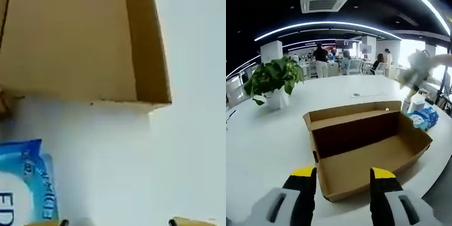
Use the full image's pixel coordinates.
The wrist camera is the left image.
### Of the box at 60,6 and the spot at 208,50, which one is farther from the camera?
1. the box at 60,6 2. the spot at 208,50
2

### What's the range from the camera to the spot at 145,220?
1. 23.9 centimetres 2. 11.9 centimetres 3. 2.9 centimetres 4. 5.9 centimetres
1

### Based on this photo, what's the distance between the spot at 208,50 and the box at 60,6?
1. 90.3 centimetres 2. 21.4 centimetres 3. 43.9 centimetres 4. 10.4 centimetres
2

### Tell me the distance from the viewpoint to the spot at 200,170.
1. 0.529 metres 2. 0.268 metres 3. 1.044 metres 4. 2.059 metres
2

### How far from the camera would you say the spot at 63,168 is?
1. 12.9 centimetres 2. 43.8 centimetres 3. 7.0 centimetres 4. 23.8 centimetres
4

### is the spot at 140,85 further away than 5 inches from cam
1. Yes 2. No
1

